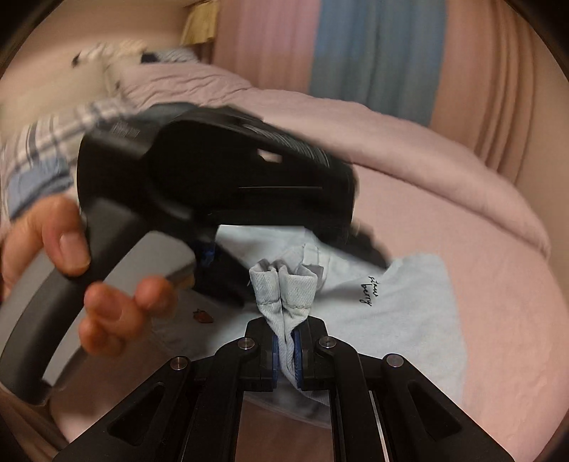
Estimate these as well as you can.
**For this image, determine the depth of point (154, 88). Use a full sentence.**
The camera is separated from point (154, 88) by 62.5 centimetres.

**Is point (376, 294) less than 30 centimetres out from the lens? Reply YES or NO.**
YES.

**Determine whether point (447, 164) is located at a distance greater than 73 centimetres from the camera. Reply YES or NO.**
NO.

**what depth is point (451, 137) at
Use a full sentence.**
From the lens, point (451, 137) is about 90.8 centimetres away.

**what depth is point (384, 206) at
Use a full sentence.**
Point (384, 206) has a depth from the camera of 36.6 centimetres.

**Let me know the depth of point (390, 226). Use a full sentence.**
Point (390, 226) is at a depth of 31.9 centimetres.

